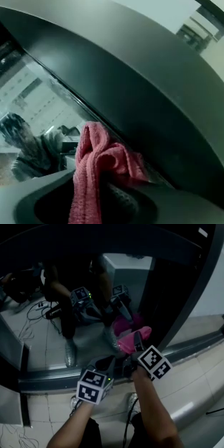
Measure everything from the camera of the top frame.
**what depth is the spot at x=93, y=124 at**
Roughly 4 inches.

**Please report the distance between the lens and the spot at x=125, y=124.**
Somewhere near 4 inches.

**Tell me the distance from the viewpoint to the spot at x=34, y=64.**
6 inches, roughly.

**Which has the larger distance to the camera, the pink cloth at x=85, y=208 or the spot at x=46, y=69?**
The spot at x=46, y=69 is deeper.

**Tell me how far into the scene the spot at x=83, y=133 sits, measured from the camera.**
Roughly 4 inches from the viewpoint.

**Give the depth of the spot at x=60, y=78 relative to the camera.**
Roughly 5 inches.

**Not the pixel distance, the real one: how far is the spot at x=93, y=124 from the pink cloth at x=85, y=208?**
About 3 inches apart.

